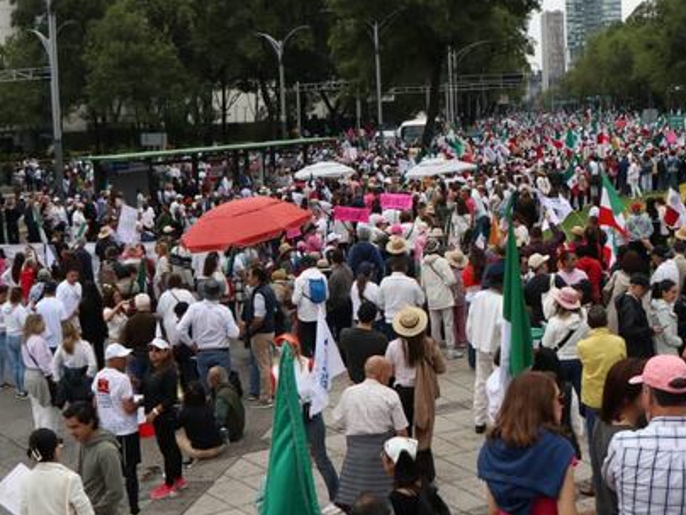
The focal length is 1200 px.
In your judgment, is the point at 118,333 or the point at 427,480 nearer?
the point at 427,480

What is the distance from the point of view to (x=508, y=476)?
4864mm

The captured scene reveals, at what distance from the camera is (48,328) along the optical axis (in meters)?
12.5

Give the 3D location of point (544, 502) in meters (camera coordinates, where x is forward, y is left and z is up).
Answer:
(4.86, -0.82, -1.00)

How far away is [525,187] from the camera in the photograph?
2330cm

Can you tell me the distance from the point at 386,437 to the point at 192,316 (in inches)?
178

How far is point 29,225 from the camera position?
2172 centimetres

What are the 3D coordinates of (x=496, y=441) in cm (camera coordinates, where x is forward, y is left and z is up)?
(496, -64, -76)

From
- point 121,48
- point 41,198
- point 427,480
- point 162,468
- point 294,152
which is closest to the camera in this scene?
point 427,480

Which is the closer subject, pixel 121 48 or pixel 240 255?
pixel 240 255

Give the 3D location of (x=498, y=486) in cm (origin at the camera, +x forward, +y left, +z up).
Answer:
(491, -64, -94)

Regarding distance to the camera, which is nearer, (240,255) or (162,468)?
(162,468)

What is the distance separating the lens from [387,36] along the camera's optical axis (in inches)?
2228

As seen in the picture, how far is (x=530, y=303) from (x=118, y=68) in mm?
50057

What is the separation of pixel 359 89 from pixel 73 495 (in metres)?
57.3

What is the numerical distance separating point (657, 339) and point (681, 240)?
111 inches

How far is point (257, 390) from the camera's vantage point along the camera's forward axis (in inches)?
521

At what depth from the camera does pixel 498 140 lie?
48.2 meters

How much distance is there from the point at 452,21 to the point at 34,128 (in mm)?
27746

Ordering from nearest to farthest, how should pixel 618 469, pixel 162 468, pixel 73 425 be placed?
pixel 618 469 → pixel 73 425 → pixel 162 468

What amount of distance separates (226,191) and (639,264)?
23069 mm

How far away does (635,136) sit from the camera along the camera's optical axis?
49638 millimetres

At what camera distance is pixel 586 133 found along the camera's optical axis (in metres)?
55.6
